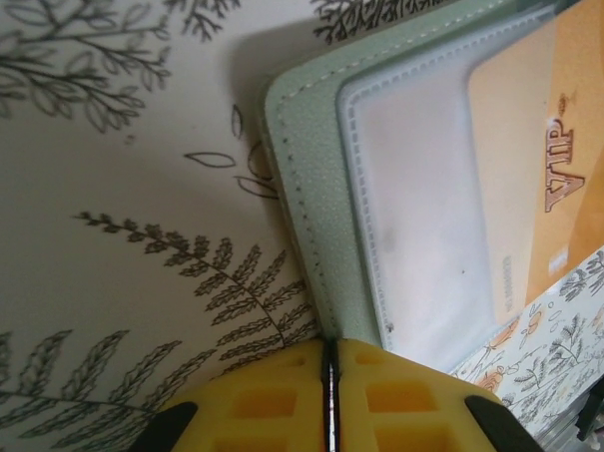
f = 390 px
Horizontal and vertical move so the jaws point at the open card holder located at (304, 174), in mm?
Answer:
5 to the left, 49 up
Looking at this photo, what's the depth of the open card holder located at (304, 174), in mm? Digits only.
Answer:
67
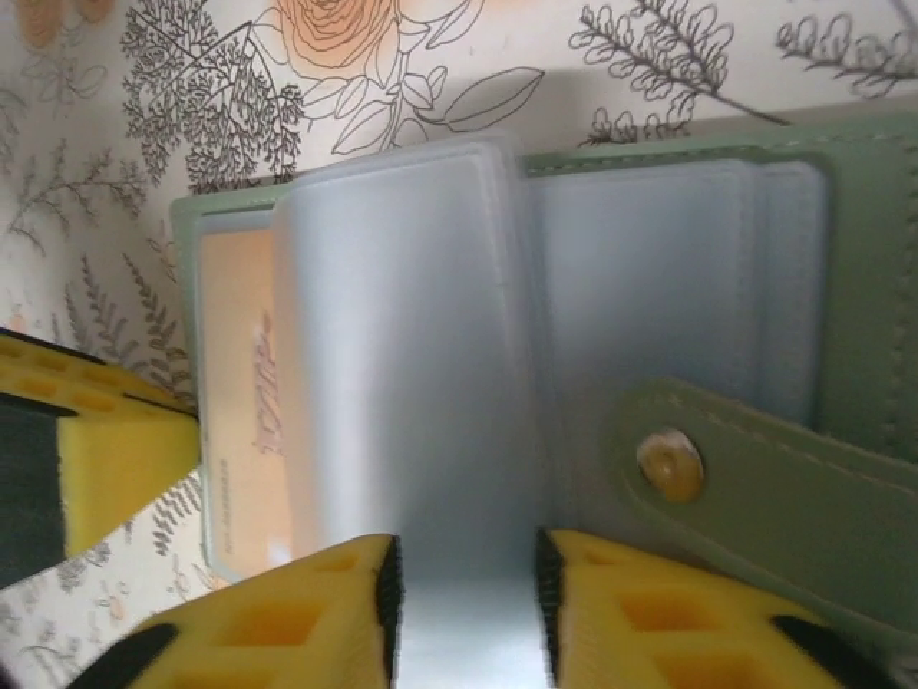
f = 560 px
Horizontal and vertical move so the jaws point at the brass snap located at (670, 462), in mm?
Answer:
26 to the right, 26 up
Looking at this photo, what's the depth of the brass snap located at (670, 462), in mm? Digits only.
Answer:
74
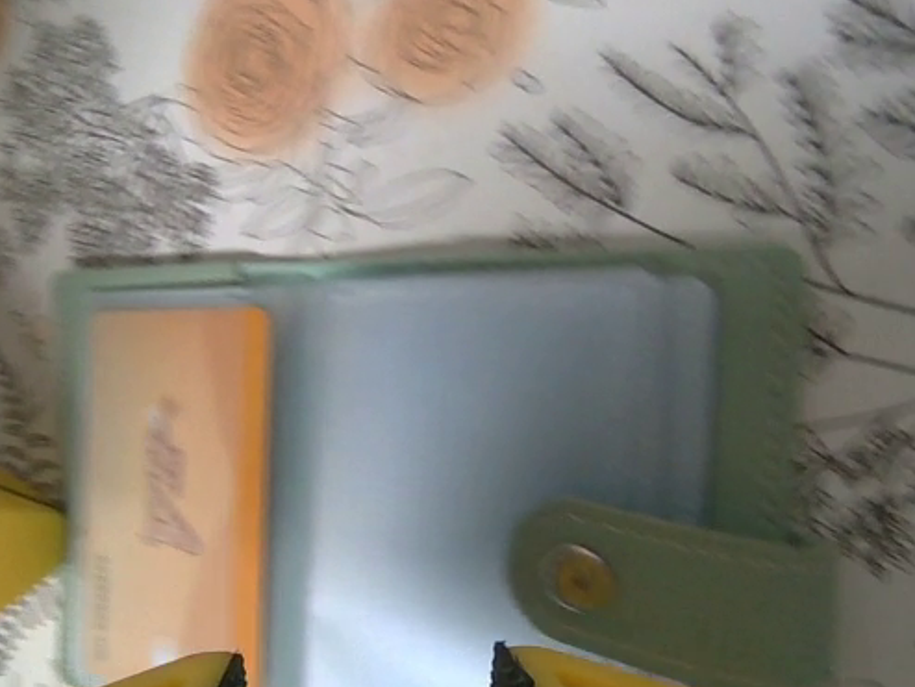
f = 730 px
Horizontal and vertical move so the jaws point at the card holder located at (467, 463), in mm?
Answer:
18 to the right, 7 up
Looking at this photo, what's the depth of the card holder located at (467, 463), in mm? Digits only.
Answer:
130
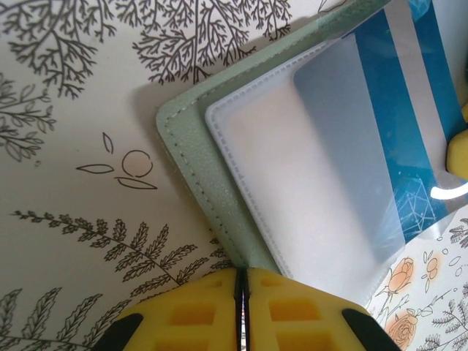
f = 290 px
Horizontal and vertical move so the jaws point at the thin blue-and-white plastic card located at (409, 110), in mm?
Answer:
64 to the right, 47 up
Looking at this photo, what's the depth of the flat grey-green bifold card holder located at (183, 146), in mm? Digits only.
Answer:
76
